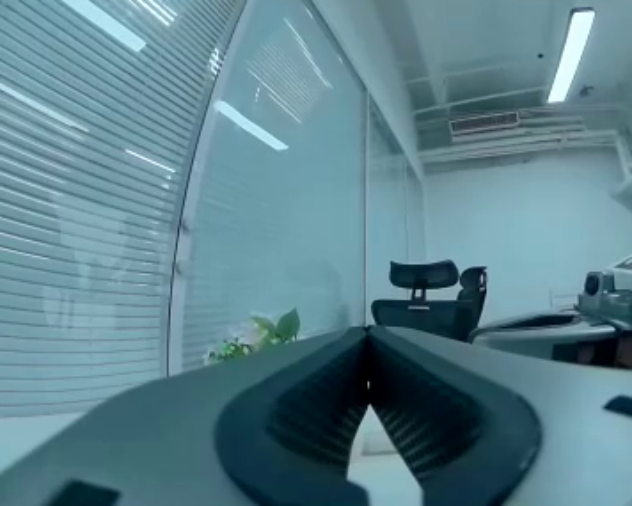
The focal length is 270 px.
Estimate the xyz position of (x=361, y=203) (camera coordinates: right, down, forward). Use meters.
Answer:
(0.256, -0.280, 1.493)

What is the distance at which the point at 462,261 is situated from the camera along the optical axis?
127.87 inches

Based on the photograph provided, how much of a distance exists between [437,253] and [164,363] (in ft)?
11.322

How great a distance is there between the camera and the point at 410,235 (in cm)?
260.9

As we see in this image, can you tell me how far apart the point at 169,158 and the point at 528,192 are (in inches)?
157.06

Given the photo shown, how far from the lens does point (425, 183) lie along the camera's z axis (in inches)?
140.08

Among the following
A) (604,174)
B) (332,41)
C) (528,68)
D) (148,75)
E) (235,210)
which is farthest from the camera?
(604,174)

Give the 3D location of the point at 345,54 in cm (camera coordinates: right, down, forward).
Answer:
(13.8, -114.7, 127.2)

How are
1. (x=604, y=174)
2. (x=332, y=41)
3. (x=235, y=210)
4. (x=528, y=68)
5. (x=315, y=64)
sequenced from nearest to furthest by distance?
(x=235, y=210)
(x=315, y=64)
(x=332, y=41)
(x=528, y=68)
(x=604, y=174)

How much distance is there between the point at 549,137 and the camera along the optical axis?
91.72 inches

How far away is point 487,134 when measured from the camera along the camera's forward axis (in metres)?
2.672

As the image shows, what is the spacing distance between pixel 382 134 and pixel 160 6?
5.653 feet

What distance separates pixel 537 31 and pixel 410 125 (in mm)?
1788

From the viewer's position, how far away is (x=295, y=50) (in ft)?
2.944

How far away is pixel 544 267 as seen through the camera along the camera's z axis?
2753mm

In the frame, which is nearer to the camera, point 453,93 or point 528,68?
point 528,68

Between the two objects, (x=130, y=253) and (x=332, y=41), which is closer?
(x=130, y=253)

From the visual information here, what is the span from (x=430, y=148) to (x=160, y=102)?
11.682ft

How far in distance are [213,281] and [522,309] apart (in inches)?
143.34

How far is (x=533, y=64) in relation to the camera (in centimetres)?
187.4

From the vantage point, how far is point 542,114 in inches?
92.65

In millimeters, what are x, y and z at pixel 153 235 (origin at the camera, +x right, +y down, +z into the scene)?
(-341, -25, 538)

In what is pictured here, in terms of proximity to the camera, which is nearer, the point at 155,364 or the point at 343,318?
the point at 155,364
